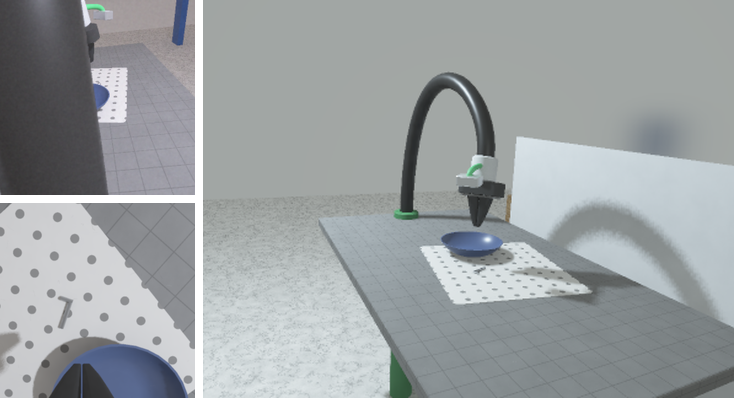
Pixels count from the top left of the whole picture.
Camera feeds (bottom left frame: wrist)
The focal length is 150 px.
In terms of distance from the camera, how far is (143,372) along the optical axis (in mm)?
224

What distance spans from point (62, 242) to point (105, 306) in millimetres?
109

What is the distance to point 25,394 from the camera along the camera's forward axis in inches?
8.66

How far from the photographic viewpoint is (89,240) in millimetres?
212

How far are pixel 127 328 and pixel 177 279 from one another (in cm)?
9.9

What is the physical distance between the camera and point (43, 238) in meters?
0.206

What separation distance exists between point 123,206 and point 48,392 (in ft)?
0.963

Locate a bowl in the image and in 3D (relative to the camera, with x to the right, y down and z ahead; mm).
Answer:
(134,376), at (53, 111, 226)

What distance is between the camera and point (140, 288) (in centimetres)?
22.2

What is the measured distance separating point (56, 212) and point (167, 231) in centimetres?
15.7

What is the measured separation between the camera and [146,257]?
22.1 centimetres

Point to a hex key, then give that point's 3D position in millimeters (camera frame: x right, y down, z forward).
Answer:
(66,310), at (-44, 15, 211)

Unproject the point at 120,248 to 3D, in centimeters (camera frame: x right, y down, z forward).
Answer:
(3.1, -7.3, 21.7)

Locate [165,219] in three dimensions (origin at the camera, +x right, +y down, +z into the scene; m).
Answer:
(0.092, -0.112, 0.219)

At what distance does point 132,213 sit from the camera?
215mm

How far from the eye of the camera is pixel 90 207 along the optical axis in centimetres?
21.0
